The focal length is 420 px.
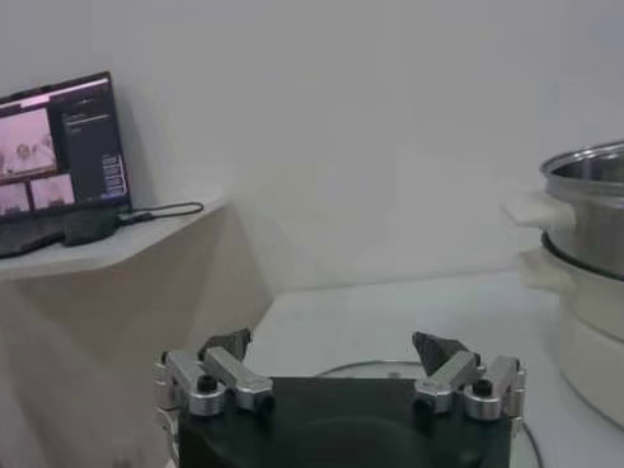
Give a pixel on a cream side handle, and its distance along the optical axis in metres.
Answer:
(540, 210), 0.363 metres

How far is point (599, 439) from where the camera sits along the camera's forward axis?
353mm

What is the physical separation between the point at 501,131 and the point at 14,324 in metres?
1.126

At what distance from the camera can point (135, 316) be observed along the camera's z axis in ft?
2.977

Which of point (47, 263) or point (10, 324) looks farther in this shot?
point (10, 324)

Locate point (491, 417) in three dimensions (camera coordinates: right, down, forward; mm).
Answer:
(62, 63, 142)

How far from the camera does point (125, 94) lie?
0.788 metres

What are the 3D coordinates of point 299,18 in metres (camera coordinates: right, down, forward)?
(-0.021, -0.356, 0.691)

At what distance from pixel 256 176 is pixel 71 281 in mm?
498

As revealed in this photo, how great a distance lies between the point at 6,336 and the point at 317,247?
2.641ft

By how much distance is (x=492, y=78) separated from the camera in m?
0.653

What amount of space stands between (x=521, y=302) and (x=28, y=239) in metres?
0.716

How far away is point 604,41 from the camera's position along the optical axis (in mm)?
609

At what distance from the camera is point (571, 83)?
631 mm

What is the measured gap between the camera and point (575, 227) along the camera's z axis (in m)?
0.343

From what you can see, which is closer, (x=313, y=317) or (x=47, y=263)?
(x=47, y=263)

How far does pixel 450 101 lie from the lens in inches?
26.50

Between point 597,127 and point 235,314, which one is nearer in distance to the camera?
point 597,127

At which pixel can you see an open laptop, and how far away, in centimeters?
(42, 151), 80.4 centimeters
